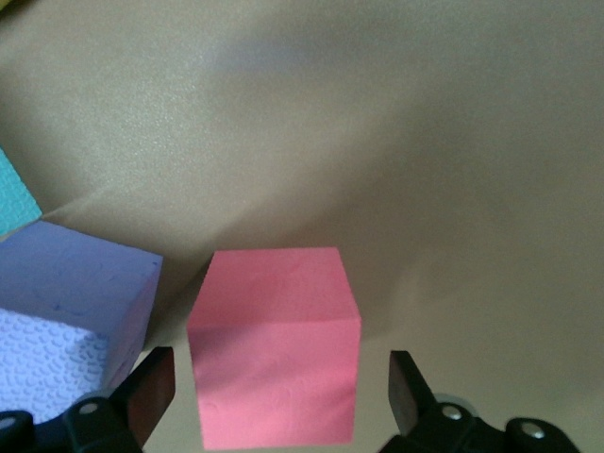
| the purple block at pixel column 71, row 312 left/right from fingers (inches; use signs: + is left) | +2.7 |
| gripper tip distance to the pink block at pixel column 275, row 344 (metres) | 0.045 |
